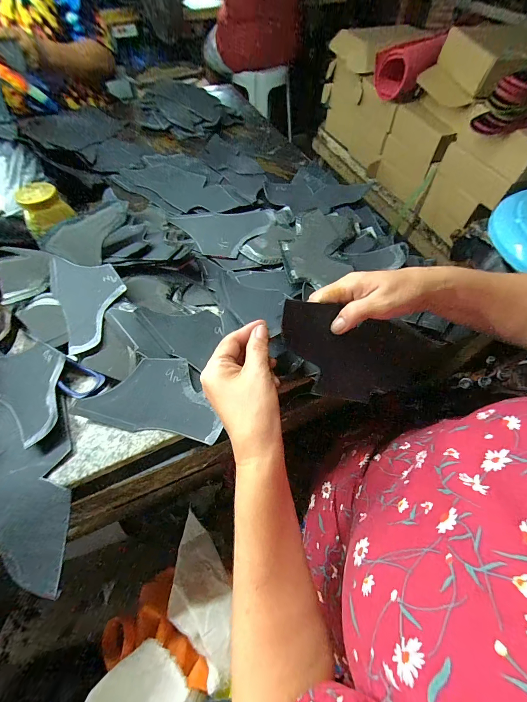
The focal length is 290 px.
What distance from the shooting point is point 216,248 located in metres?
0.424

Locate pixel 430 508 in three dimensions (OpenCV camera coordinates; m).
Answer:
(0.124, 0.117, 0.214)

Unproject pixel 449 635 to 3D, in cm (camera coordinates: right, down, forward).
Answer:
(9.3, 14.3, 14.5)

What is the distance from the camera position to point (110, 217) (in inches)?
16.20

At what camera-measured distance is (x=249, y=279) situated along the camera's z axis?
1.311 feet

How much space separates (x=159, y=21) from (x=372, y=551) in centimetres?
228.8

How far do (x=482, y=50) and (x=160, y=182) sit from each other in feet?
3.055

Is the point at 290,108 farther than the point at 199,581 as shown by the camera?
Yes

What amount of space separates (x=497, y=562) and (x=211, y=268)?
0.389 metres

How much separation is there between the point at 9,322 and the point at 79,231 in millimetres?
159

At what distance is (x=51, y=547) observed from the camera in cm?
26.2

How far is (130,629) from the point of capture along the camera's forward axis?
402 millimetres

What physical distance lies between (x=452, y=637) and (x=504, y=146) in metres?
0.896

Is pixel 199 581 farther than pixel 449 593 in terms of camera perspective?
Yes

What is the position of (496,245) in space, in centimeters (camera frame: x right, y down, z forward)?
(47.7, -21.5, 59.0)

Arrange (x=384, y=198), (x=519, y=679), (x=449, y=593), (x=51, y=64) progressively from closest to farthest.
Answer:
(x=519, y=679) → (x=449, y=593) → (x=51, y=64) → (x=384, y=198)

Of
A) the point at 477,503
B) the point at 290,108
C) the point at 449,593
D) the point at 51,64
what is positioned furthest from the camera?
the point at 290,108

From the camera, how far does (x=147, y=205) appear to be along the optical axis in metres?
0.559

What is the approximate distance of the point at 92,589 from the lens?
422 millimetres

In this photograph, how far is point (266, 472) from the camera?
0.742 ft

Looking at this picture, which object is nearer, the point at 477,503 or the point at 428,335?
the point at 477,503

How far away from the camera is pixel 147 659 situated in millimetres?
370

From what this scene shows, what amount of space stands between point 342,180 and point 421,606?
1.364 m
